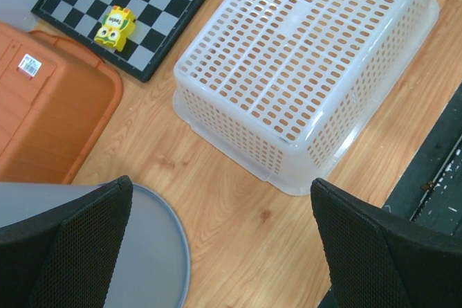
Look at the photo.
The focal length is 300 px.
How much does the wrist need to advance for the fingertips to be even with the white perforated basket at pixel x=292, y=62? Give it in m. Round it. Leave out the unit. 0.22
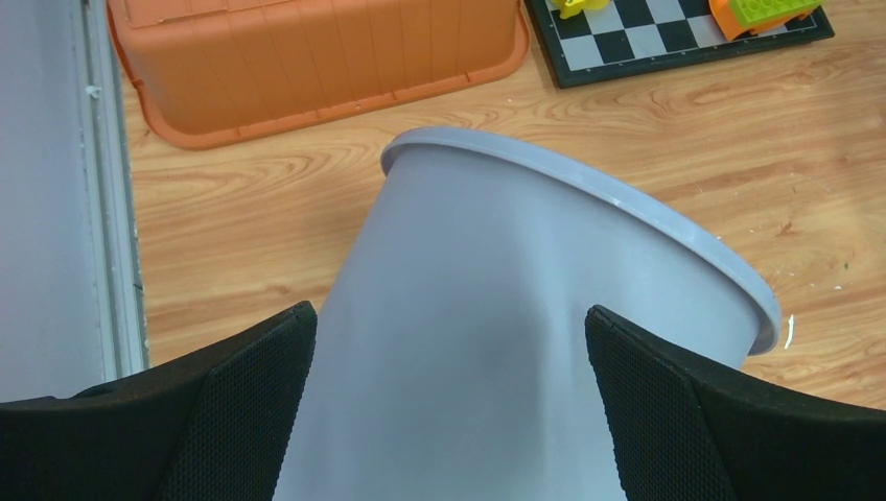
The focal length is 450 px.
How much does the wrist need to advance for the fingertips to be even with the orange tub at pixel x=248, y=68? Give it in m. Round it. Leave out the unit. 0.27
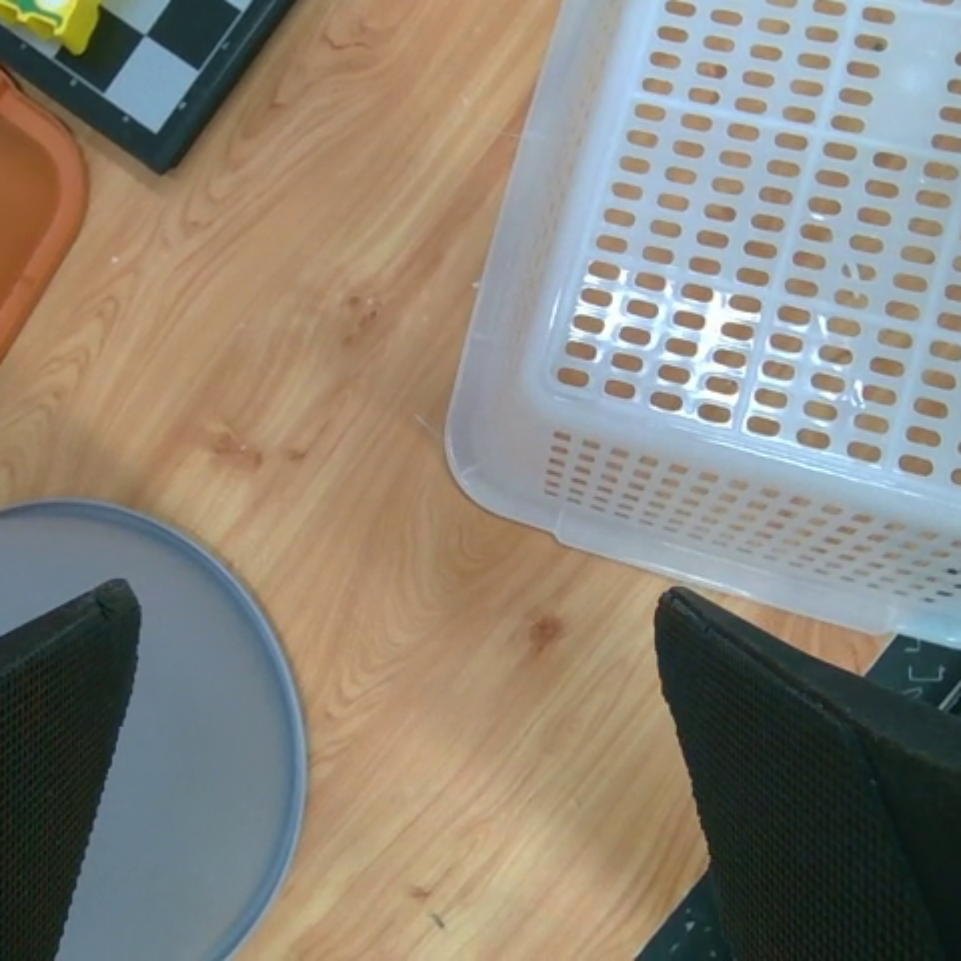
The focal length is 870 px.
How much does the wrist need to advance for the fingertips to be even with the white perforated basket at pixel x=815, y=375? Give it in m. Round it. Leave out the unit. 0.13
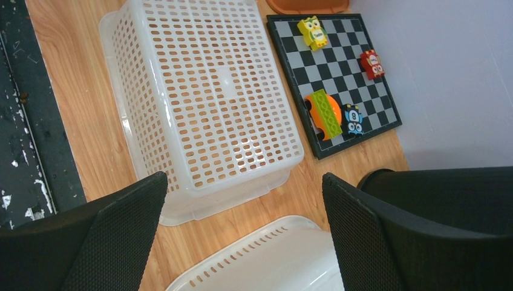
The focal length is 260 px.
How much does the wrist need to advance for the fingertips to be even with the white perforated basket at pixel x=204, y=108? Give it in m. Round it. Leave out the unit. 0.17
